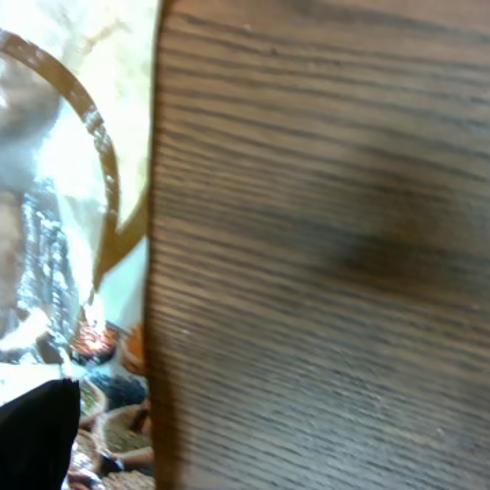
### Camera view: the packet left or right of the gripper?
Left

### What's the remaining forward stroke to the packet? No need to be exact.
Approx. 63 millimeters

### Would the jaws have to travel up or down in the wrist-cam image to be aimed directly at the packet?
Up

